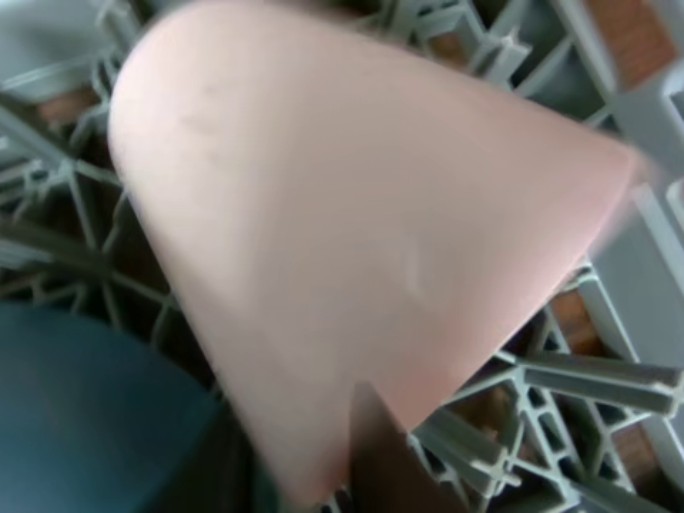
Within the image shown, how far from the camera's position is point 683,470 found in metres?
0.205

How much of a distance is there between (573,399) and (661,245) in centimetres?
7.4

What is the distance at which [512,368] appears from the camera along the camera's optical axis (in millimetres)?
201

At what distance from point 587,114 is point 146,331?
0.669 feet

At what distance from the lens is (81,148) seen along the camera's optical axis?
0.205 meters

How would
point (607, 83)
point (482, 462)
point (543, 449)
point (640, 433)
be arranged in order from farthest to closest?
point (640, 433), point (543, 449), point (607, 83), point (482, 462)

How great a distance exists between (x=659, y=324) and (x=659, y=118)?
0.079 metres

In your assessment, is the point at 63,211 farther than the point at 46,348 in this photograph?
Yes

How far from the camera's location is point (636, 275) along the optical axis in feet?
0.625

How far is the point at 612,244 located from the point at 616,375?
0.237 ft

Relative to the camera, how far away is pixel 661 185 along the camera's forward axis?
0.168m

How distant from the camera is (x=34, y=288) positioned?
0.186 metres

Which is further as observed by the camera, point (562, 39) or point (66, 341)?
point (562, 39)

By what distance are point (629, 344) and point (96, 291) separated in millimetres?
230

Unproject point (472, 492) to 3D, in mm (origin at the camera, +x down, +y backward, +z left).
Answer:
(97, -194, -53)

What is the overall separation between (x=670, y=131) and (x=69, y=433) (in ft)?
0.658

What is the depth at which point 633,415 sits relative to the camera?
7.95 inches

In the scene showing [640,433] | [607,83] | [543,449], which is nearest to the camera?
[607,83]

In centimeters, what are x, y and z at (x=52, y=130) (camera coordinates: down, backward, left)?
(-5.2, -18.1, 12.0)

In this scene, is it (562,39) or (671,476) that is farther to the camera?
(671,476)

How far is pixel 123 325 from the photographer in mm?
188

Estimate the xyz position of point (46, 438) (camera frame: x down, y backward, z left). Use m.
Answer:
(0.044, -0.107, 0.072)

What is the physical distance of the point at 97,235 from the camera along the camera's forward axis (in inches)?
7.76
